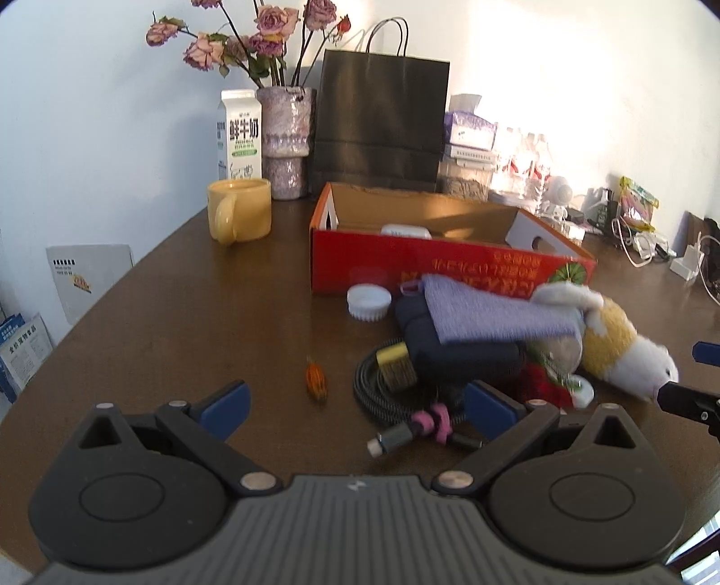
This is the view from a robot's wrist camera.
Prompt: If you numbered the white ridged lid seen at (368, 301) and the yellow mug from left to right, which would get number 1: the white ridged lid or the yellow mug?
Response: the yellow mug

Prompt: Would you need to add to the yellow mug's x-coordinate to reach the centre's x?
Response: yes

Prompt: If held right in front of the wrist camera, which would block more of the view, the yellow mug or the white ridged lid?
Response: the yellow mug

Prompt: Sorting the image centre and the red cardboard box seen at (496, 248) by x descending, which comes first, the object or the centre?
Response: the object

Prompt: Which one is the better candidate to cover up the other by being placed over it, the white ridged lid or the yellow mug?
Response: the yellow mug

